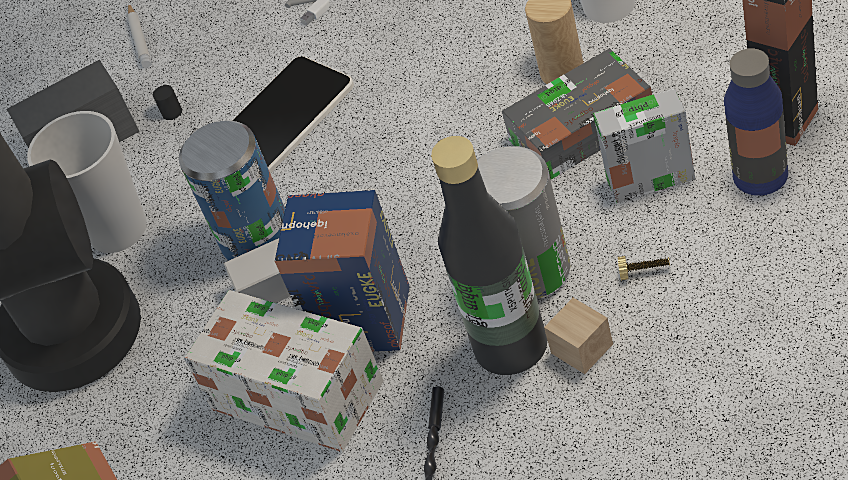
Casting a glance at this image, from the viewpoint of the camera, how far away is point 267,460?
134.5cm

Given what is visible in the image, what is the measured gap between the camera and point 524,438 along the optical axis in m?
1.31

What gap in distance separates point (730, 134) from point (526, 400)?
27.1cm

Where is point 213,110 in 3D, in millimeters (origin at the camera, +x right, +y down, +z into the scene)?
(-199, -123, 1616)

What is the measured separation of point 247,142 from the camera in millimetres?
1401

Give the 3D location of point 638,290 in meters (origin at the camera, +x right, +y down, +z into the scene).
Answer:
(0.172, 0.041, 1.372)

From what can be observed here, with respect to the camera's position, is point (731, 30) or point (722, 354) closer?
point (722, 354)

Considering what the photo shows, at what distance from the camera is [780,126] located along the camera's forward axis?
1.36 metres

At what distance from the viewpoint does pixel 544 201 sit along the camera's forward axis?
4.306 ft

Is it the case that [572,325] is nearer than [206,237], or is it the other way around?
[572,325]

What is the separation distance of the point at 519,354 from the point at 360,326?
13.2 centimetres

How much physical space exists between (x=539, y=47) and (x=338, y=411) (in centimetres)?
39.5

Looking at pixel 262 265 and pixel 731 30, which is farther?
pixel 731 30

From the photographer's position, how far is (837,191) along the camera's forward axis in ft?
4.57

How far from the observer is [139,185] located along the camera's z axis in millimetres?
1573

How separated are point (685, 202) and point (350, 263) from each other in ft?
0.99

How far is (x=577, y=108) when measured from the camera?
145.9 centimetres

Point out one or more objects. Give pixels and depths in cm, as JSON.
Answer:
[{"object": "box", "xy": [344, 263], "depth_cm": 130.2}, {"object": "cylinder", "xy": [553, 37], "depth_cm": 148.8}]
